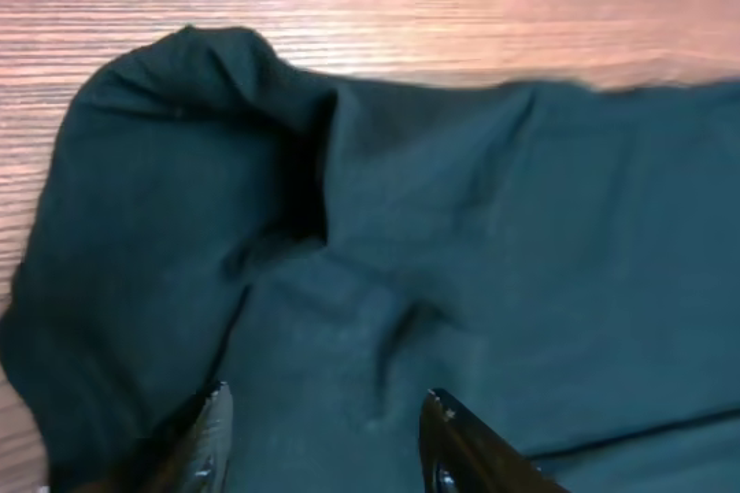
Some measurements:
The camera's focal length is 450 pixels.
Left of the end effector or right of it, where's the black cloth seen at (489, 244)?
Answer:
It's right for the black cloth seen at (489, 244).
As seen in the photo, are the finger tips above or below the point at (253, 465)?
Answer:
In the photo, the finger tips are above the point at (253, 465).
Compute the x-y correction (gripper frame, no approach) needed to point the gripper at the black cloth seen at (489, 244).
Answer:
It's 0.092 metres right and 0.038 metres down.
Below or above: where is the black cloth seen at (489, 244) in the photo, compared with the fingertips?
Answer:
In the photo, the black cloth seen at (489, 244) is above the fingertips.
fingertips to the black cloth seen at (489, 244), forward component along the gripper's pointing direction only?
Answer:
That'd be 0.158 metres.
